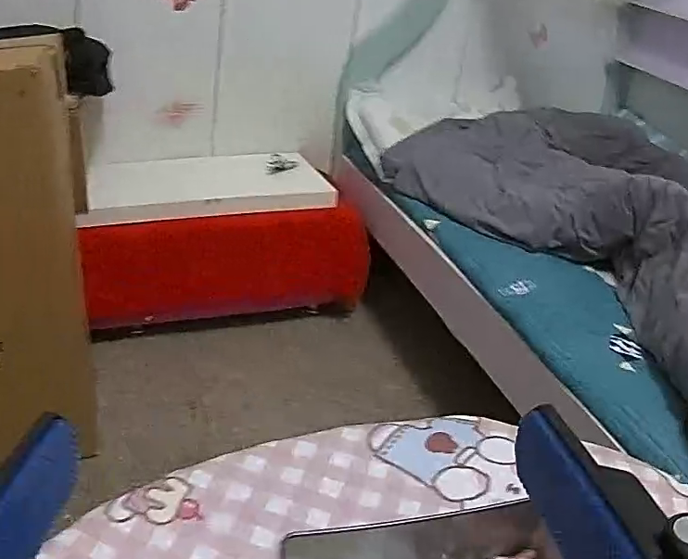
the spot at pixel column 630, row 50-the spot at pixel column 159, row 378 closer to camera = the spot at pixel column 159, row 378
farther from lens, the spot at pixel column 503, row 371 or the spot at pixel column 200, row 193 = the spot at pixel column 200, row 193
depth at the spot at pixel column 152, row 95 = 1.45 meters
